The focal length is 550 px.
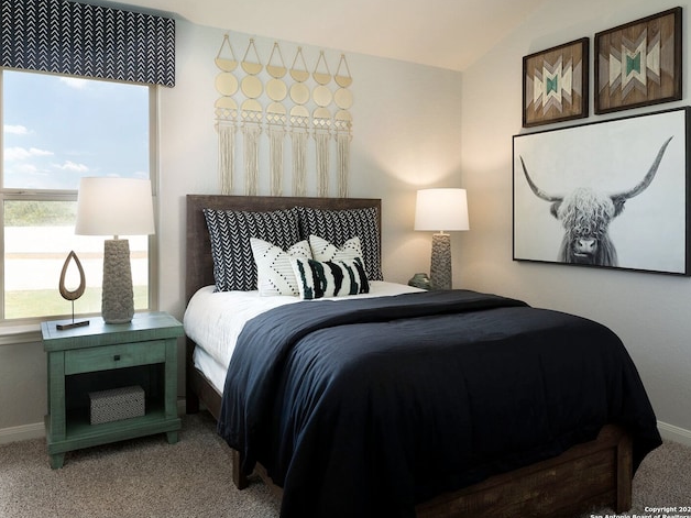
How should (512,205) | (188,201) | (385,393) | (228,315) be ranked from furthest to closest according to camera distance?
(512,205) > (188,201) > (228,315) > (385,393)

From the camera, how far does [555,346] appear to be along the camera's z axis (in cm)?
201

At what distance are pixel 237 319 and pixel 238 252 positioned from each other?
74 centimetres

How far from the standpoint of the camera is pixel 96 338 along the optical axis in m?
2.64

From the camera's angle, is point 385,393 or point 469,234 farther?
point 469,234

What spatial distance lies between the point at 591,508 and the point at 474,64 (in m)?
3.24

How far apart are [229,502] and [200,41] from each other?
8.47 feet

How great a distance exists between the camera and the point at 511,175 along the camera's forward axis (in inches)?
157

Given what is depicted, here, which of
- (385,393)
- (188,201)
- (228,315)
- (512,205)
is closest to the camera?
(385,393)

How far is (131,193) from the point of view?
110 inches

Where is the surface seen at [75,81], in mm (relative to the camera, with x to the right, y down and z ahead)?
(-1502, -985, 3076)

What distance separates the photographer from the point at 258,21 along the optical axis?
3.38 m

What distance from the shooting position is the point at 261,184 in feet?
11.8

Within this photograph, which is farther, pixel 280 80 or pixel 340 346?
pixel 280 80

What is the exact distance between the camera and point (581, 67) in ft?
11.2

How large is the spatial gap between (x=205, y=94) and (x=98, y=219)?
1.11 metres

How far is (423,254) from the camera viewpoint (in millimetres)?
4329

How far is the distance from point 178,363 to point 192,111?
60.0 inches

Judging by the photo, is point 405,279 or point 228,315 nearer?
point 228,315

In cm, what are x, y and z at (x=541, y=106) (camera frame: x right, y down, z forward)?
(131, -102, 369)

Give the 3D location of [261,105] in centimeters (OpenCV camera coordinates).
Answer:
(-54, -99, 357)

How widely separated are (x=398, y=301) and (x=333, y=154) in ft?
5.27

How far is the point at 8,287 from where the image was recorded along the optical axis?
9.71ft
